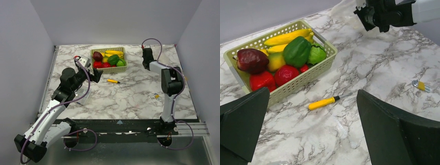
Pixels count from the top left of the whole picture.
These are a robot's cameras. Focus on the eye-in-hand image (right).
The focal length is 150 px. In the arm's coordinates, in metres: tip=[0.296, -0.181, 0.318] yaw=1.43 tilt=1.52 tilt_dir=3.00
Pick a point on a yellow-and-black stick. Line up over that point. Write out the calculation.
Yellow-and-black stick: at (322, 102)
Where the gripper would land: (307, 152)
Offset right in the image ≈ 0.040 m
Offset up in the image ≈ 0.130 m
Image right, in the arm's axes = (cos(yaw), sin(yaw)) = (cos(1.43), sin(1.43)) = (0.140, 0.990)
Image up, in the arm's axes = (-sin(yaw), cos(yaw)) = (-0.990, 0.140)
Move = offset right × image right + offset up × image up = 0.040 × (0.140, 0.990) + 0.130 × (-0.990, 0.140) = (-0.123, 0.058) m
Target = tip + move = (0.296, -0.181) + (-0.123, 0.058) = (0.173, -0.123) m
Length of the move = √((-0.123)² + 0.058²) = 0.136 m
Already lined up (within 0.02 m)? 0.136 ≥ 0.02, so no
